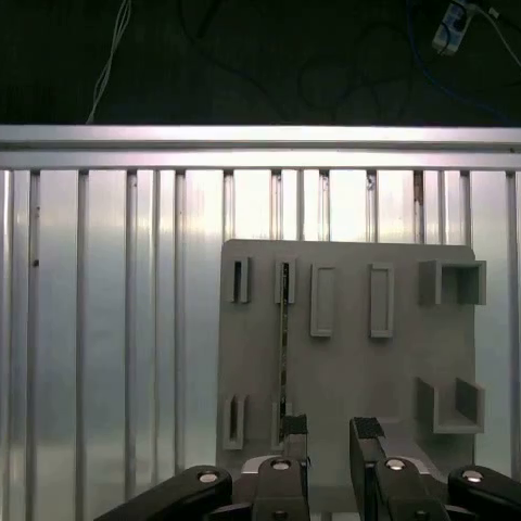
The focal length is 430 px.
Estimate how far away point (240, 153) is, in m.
0.357
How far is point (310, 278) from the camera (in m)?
0.344
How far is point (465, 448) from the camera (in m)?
0.348
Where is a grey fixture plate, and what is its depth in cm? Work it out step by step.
Location: (380, 317)
Edge pixels: (218, 374), (472, 380)
Size in the image = sqrt((472 - 218)^2 + (380 - 374)^2) = 254 px
Physical size: about 20.5 cm
Distance from the camera = focal length * physical size / size in the image = 430 * 20.5 / 254 = 34.7 cm
